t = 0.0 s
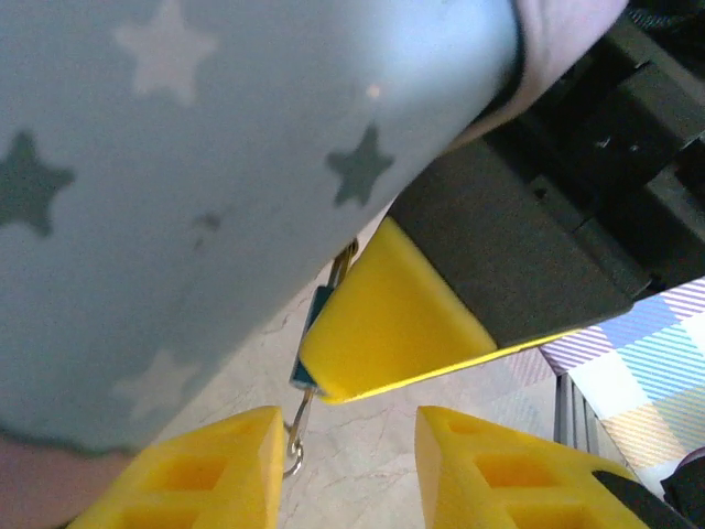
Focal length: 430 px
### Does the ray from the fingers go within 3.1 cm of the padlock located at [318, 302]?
yes

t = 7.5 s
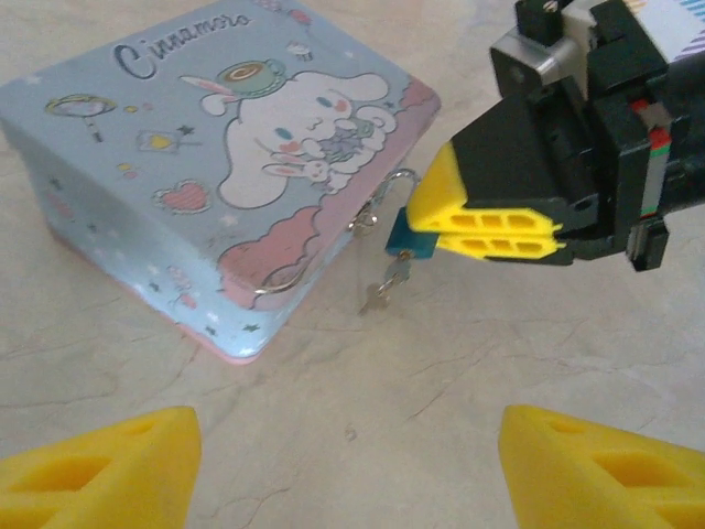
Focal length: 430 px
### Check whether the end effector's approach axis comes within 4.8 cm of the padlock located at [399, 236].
yes

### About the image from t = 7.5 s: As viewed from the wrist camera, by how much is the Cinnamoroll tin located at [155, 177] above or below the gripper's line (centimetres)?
up by 3 cm

